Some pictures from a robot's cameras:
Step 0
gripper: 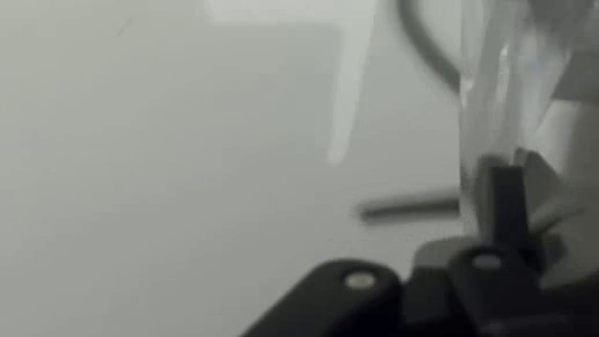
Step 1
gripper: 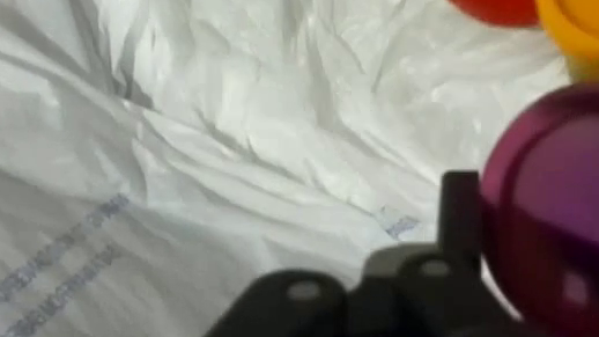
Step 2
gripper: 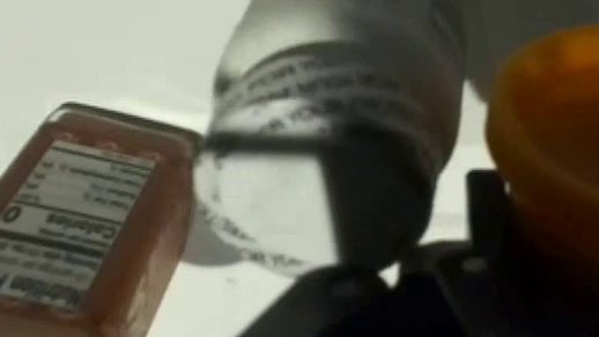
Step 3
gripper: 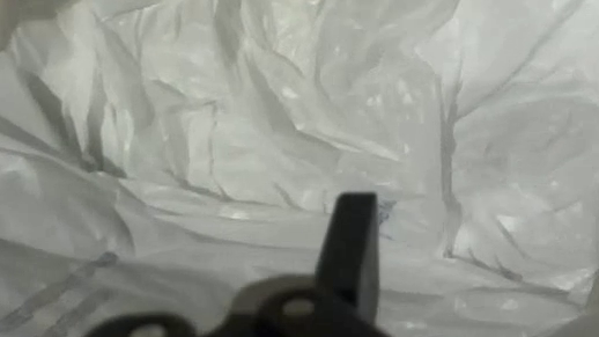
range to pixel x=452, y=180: 31.5cm.
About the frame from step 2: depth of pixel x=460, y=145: 23.1cm.
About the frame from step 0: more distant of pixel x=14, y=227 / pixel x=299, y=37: Pixel x=14, y=227.
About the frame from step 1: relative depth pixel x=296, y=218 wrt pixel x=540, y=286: 18.1cm.
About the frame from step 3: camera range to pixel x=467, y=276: 31.7cm.
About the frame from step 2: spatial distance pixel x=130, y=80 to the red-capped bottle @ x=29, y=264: 6.0cm.
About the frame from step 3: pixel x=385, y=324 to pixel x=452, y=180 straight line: 5.9cm.
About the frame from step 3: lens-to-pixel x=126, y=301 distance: 32.3cm.
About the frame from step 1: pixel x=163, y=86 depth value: 33.8cm.
